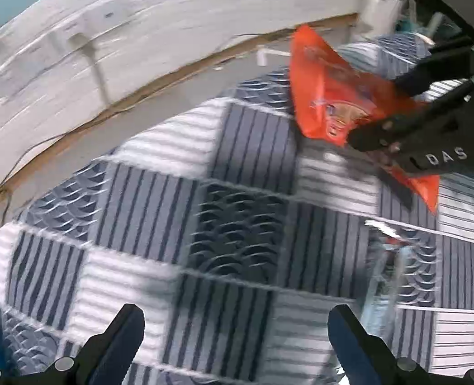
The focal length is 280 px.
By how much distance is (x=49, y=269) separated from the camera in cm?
18.0

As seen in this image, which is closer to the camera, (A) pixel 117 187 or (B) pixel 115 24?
(A) pixel 117 187

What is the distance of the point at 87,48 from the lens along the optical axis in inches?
20.30

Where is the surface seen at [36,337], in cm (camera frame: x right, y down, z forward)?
(-15.9, 10.7, 15.4)

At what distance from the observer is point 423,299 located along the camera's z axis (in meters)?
0.188

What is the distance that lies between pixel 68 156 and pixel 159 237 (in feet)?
2.118

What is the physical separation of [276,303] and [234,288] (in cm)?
3.3

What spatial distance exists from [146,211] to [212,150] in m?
0.073

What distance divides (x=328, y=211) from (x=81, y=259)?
203 millimetres

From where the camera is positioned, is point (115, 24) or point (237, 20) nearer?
point (115, 24)

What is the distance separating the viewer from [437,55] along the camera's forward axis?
0.136 m

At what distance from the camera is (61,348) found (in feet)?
0.505

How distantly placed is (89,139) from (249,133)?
63.4cm

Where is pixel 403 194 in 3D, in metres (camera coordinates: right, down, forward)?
(0.156, -0.004, 0.227)

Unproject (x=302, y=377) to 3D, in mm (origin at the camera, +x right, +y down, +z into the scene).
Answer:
(49, 132, 165)

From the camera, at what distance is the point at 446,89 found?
0.876 ft

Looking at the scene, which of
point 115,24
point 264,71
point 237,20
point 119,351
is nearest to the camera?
point 119,351

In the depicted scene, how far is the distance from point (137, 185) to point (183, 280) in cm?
8.3

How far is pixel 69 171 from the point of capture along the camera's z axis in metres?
0.659

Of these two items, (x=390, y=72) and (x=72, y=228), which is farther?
(x=390, y=72)

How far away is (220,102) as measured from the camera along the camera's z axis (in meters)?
0.234

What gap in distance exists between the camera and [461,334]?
16.6cm

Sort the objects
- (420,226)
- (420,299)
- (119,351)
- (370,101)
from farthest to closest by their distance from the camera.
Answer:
1. (420,226)
2. (420,299)
3. (370,101)
4. (119,351)
